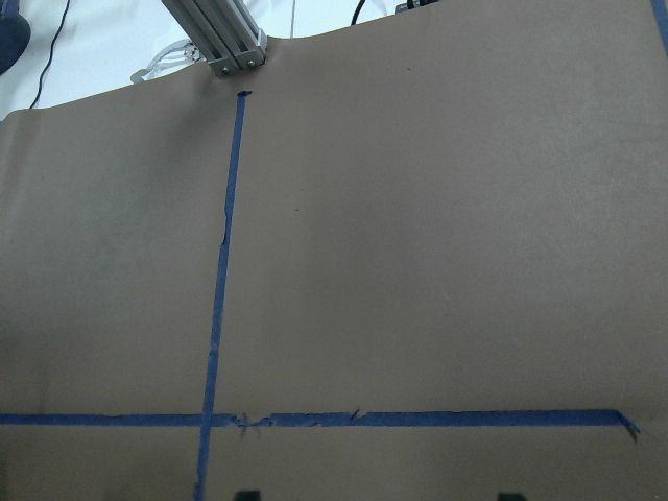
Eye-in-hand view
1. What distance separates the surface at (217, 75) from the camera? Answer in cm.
55.5
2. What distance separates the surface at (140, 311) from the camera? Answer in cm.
47.0
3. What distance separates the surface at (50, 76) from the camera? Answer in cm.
87.3
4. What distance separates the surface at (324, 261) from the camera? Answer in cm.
42.3
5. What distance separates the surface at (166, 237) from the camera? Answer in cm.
49.4
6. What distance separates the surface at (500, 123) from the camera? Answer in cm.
41.5
